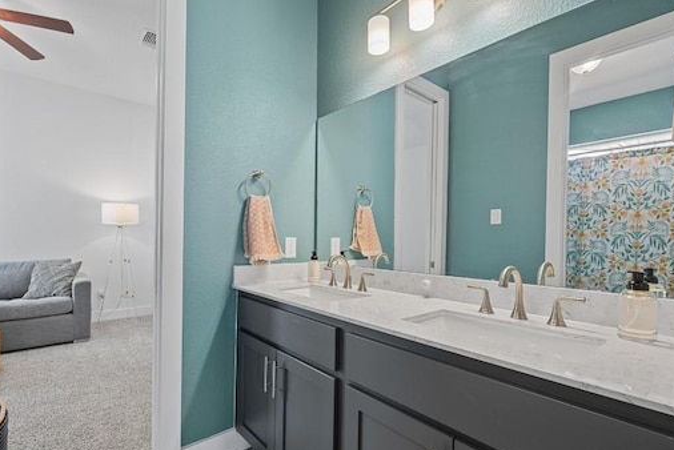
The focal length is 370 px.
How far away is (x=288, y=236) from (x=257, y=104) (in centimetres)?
74

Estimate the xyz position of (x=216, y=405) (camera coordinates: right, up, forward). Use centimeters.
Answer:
(-62, -92, 181)

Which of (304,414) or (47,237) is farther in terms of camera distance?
(47,237)

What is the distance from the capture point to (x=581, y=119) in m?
1.29

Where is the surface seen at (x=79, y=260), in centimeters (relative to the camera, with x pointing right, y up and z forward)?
(-319, -44, 434)

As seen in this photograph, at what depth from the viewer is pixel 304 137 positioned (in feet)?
7.30

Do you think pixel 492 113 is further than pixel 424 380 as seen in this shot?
Yes

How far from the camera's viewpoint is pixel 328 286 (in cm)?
195

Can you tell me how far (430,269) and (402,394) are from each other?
2.39 ft

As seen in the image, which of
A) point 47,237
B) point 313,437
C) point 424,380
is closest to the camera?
point 424,380

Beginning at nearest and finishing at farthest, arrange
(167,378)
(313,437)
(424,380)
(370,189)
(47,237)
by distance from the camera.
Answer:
(424,380) < (313,437) < (167,378) < (370,189) < (47,237)

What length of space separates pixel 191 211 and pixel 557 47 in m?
1.60

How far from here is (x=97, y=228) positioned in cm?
449

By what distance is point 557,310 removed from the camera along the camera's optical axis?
47.1 inches

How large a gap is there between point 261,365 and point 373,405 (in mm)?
707

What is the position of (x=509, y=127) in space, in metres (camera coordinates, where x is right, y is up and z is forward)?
(0.64, 0.36, 1.47)

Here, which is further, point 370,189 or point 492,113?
point 370,189

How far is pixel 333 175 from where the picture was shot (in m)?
2.17

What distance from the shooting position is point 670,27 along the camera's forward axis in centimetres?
114

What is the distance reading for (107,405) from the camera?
2.24m

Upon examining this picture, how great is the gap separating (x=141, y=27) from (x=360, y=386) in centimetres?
327

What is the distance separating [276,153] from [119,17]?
1.98 metres

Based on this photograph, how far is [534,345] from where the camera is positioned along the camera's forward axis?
1.15 meters
